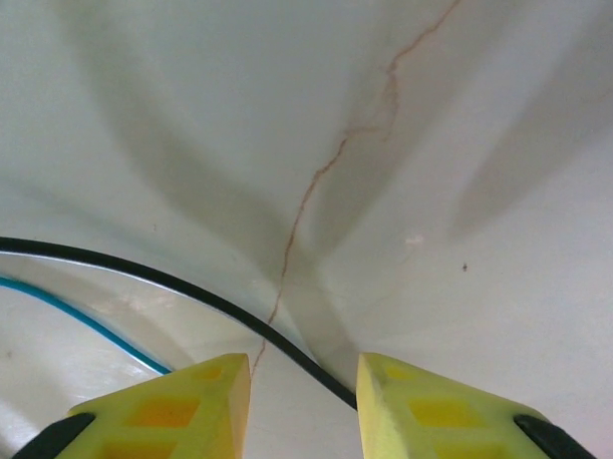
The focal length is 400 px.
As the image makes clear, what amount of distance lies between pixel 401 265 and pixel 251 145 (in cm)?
4.4

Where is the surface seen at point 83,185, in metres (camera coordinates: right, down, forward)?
(-0.046, -0.009, 0.079)

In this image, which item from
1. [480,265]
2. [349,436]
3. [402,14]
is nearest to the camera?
[402,14]

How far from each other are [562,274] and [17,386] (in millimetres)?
143

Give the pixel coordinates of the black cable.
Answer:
(182,283)

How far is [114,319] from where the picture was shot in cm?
9.4

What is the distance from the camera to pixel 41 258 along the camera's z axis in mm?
86

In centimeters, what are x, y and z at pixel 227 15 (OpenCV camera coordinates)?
(-1.4, -3.7, 6.8)

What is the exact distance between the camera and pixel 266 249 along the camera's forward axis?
0.291ft

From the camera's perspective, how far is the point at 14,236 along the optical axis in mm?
83

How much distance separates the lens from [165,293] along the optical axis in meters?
0.092

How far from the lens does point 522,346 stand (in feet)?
0.350

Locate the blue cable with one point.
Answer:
(71, 311)

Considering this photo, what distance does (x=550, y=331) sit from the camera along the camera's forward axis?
0.344 ft

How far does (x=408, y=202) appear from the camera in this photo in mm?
86

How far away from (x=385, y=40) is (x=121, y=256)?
0.070 meters

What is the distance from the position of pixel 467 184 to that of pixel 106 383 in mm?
103

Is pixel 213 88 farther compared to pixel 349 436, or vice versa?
pixel 349 436

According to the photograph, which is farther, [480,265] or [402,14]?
[480,265]
